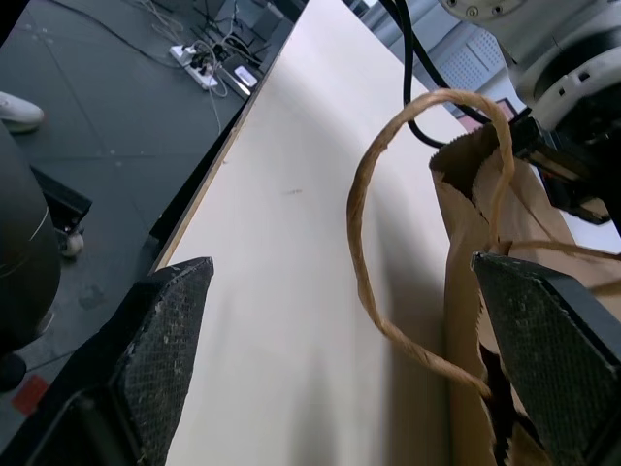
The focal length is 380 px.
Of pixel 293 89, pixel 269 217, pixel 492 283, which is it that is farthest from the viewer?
pixel 293 89

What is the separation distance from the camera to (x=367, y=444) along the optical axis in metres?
0.149

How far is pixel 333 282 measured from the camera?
0.187 metres

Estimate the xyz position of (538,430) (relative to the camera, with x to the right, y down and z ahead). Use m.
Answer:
(0.046, 0.039, 0.074)

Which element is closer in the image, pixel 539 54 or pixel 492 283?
pixel 492 283

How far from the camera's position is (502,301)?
3.53 inches

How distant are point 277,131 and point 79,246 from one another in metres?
0.816

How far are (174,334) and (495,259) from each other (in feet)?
0.257

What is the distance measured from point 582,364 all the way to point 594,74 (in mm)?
149

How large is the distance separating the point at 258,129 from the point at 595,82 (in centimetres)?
16.0

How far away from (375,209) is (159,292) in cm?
21.5

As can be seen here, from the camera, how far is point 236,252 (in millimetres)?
158

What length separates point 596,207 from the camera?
19.9cm

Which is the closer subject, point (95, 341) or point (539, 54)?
point (95, 341)

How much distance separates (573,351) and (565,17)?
0.593 feet

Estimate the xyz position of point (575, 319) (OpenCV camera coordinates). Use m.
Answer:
(0.048, 0.015, 0.067)

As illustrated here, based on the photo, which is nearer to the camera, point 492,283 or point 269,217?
point 492,283

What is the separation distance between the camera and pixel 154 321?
6.8 centimetres

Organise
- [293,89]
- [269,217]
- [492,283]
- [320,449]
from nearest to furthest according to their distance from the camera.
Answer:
[492,283], [320,449], [269,217], [293,89]

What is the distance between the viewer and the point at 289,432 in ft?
0.429

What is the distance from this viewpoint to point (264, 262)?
16.5 cm

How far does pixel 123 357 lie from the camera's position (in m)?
0.059

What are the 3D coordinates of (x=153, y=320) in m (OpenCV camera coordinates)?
(-0.027, 0.016, 0.068)
